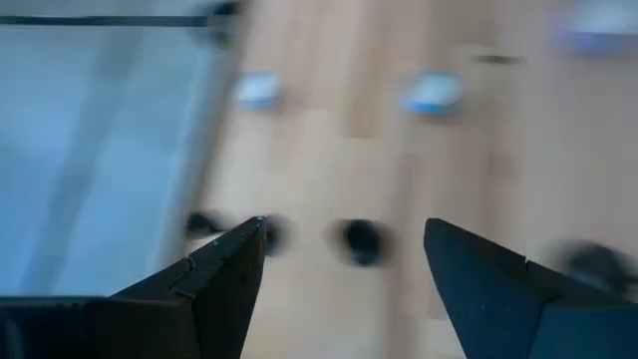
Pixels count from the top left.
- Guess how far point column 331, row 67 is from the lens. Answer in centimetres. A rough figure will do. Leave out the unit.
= 57
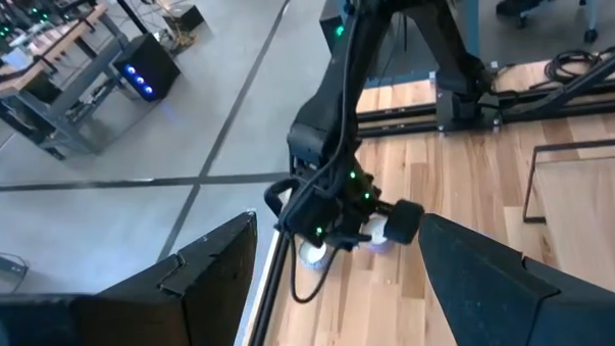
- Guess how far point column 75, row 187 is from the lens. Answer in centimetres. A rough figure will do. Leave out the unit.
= 306
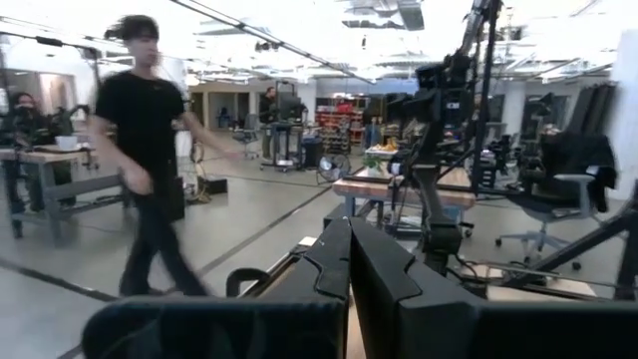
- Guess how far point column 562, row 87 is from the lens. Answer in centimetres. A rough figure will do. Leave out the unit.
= 433
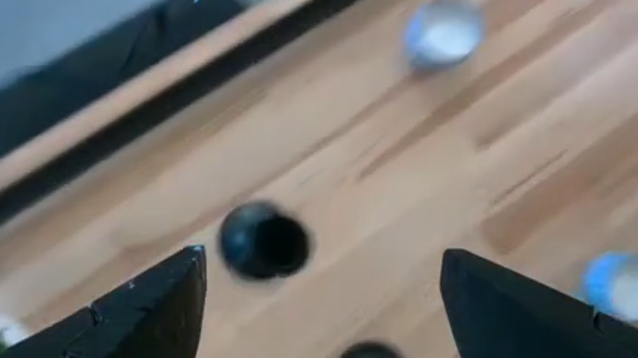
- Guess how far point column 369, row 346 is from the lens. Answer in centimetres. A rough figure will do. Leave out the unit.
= 42
